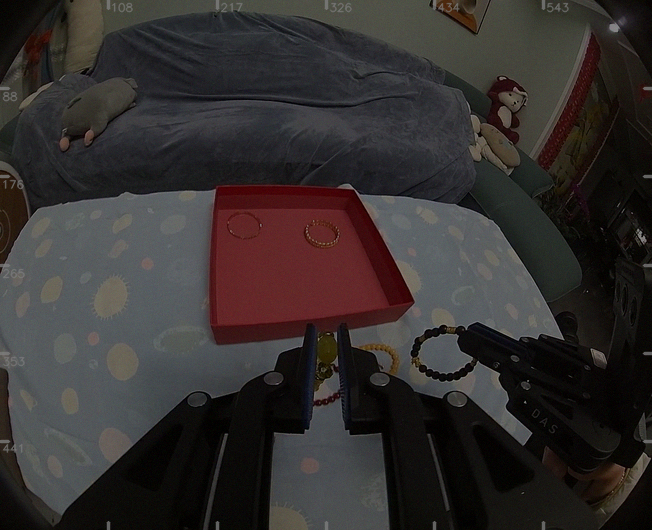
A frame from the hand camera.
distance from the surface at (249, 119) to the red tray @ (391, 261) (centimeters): 77.5
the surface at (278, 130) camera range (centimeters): 79.1
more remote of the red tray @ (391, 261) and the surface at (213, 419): red tray @ (391, 261)
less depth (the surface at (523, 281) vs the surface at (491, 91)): surface at (523, 281)
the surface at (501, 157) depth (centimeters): 139.5
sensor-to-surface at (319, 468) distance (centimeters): 19.4
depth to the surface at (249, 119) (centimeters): 77.6
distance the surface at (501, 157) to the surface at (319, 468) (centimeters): 202.8
